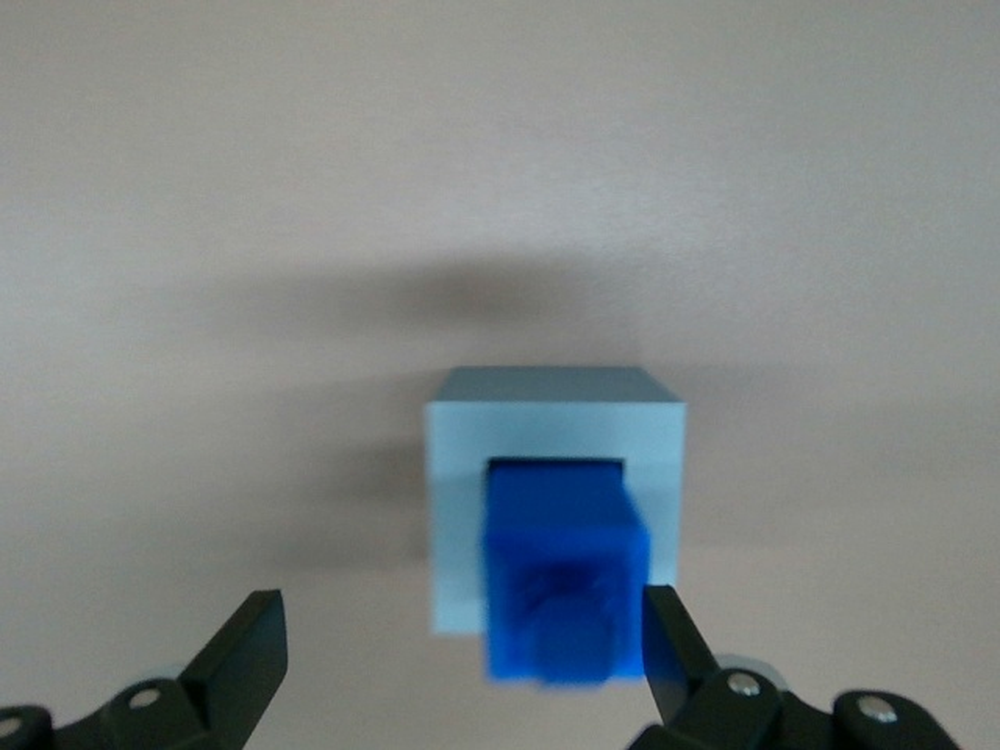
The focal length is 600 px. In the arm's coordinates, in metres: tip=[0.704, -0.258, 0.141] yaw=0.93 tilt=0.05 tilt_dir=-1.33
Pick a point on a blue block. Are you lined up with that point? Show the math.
Blue block: at (563, 583)
Where the gripper would land: (474, 556)
Error right in the picture ≈ 0.025 m
Error up in the picture ≈ -0.009 m
Picture right, in the arm's axes = (cos(yaw), sin(yaw)) = (cos(0.93), sin(0.93)) = (0.598, 0.802)
Picture up, in the arm's axes = (-sin(yaw), cos(yaw)) = (-0.802, 0.598)
Move = error right × picture right + error up × picture up = 0.025 × (0.598, 0.802) + (-0.009) × (-0.802, 0.598) = (0.022, 0.015) m
Target = tip + move = (0.704, -0.258) + (0.022, 0.015) = (0.726, -0.243) m
Length of the move = √(0.022² + 0.015²) = 0.027 m
Lined up (within 0.02 m)? 0.027 ≥ 0.02, so no
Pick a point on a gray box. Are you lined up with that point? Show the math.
Gray box: at (550, 410)
Where the gripper would land: (474, 556)
Error right in the picture ≈ 0.024 m
Error up in the picture ≈ 0.030 m
Picture right, in the arm's axes = (cos(yaw), sin(yaw)) = (cos(0.93), sin(0.93)) = (0.598, 0.802)
Picture up, in the arm's axes = (-sin(yaw), cos(yaw)) = (-0.802, 0.598)
Move = error right × picture right + error up × picture up = 0.024 × (0.598, 0.802) + 0.030 × (-0.802, 0.598) = (-0.010, 0.037) m
Target = tip + move = (0.704, -0.258) + (-0.010, 0.037) = (0.694, -0.221) m
Length of the move = √((-0.010)² + 0.037²) = 0.038 m
Lined up (within 0.02 m)? 0.038 ≥ 0.02, so no
